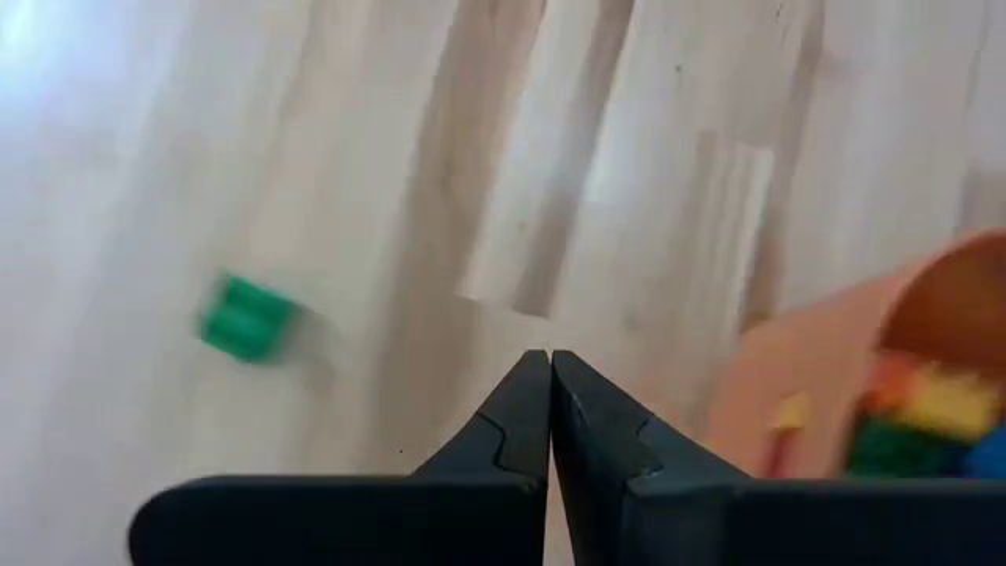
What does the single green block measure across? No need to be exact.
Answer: 4 centimetres
